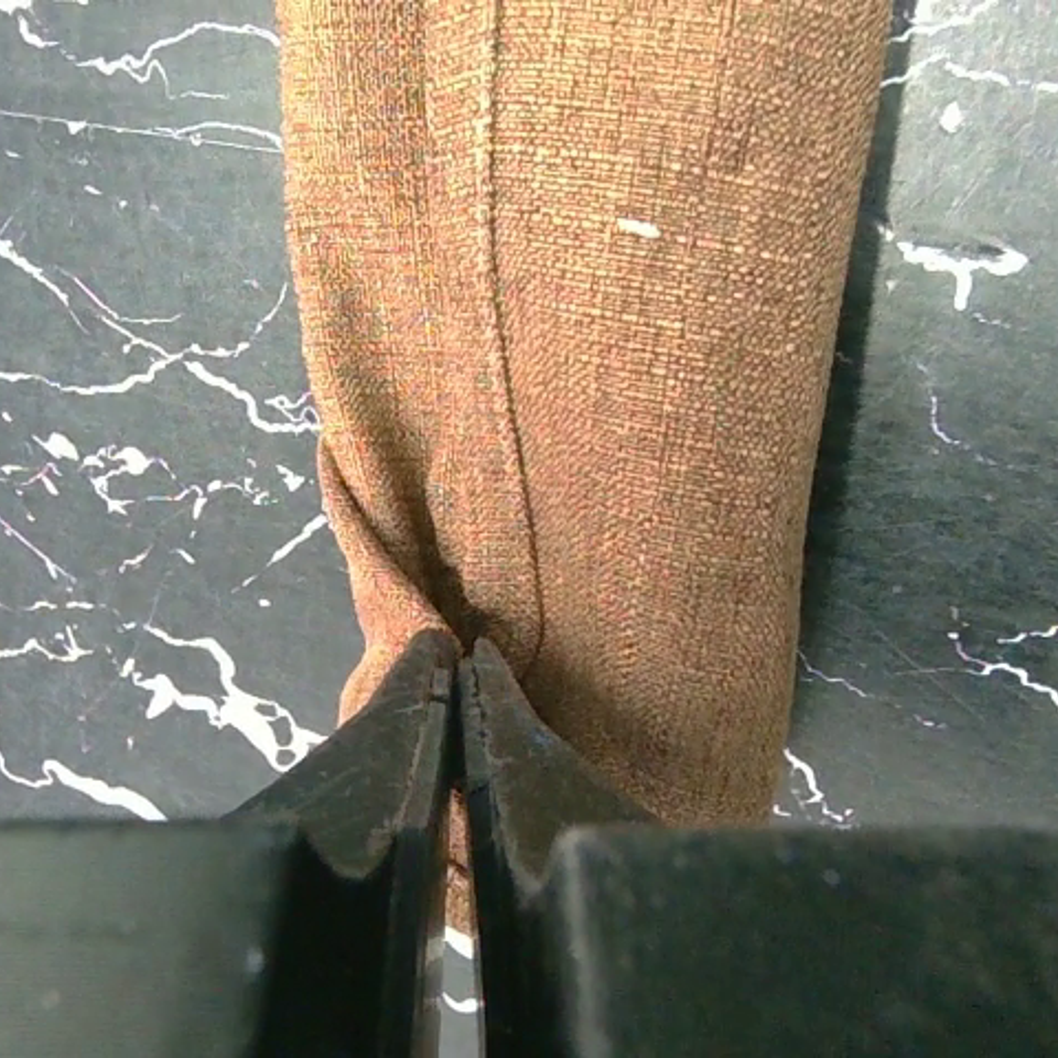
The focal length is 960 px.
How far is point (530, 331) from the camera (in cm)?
14.2
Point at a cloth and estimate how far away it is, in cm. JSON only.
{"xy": [574, 164], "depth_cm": 13.2}
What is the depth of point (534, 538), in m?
0.150
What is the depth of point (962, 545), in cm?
14.3
